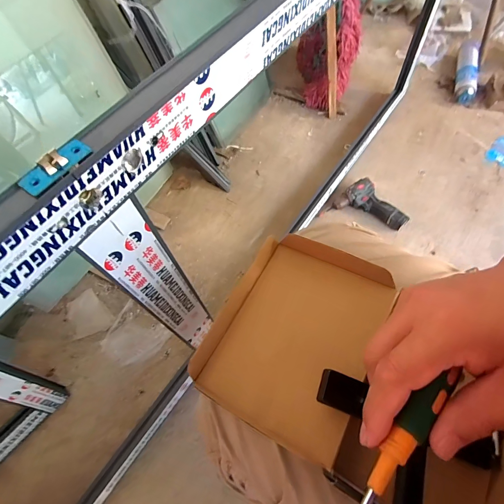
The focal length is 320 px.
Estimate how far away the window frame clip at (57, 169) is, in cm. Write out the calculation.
Endpoints: (23, 190), (82, 142)
Actual size ≈ 6.0 cm
Size in the image = sqrt((82 - 23)^2 + (190 - 142)^2) = 76 px
Distance = focal length * actual size / size in the image = 320 * 6.0 / 76 = 25.3 cm
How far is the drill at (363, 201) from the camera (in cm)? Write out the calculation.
Endpoints: (351, 184), (398, 230)
Actual size ≈ 21.3 cm
Size in the image = sqrt((398 - 351)^2 + (230 - 184)^2) = 66 px
Distance = focal length * actual size / size in the image = 320 * 21.3 / 66 = 103.3 cm
